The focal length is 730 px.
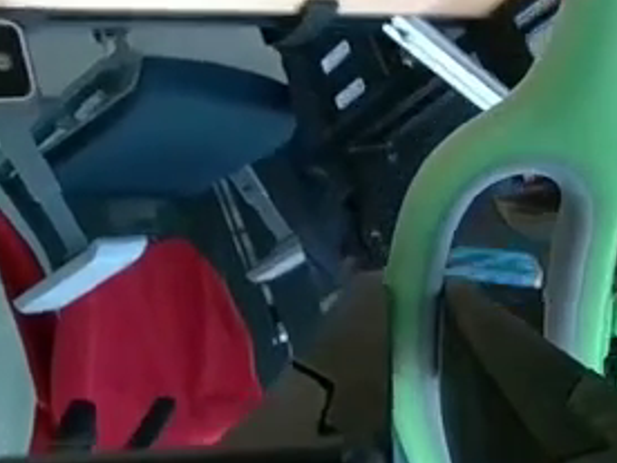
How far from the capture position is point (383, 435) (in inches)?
2.49

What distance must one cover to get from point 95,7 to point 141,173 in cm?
115.1

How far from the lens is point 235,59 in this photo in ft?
4.609

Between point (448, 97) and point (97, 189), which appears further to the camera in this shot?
point (97, 189)

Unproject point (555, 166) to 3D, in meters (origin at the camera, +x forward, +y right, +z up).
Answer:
(0.093, 0.032, 0.009)

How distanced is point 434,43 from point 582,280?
0.497 metres

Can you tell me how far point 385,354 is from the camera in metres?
0.079

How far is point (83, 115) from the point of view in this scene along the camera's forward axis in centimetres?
129.9

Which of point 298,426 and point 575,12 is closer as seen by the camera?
point 298,426

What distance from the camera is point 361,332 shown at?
0.084m

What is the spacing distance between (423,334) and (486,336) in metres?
0.017

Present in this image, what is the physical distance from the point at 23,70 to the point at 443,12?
34.2cm

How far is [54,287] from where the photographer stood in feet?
3.867

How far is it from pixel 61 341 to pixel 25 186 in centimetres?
29.4

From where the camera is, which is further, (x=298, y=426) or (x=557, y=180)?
(x=557, y=180)

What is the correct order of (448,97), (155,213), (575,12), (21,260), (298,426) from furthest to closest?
(155,213)
(21,260)
(448,97)
(575,12)
(298,426)

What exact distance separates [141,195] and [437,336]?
1594 mm

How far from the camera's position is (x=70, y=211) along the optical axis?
1.343 m

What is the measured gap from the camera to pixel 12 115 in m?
0.359

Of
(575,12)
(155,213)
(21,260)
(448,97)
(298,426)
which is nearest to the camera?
(298,426)

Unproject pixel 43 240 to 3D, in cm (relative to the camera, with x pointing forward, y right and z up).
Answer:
(135.9, -48.2, -1.4)

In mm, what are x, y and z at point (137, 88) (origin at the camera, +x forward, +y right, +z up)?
(1230, -287, 244)

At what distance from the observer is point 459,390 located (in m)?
0.087
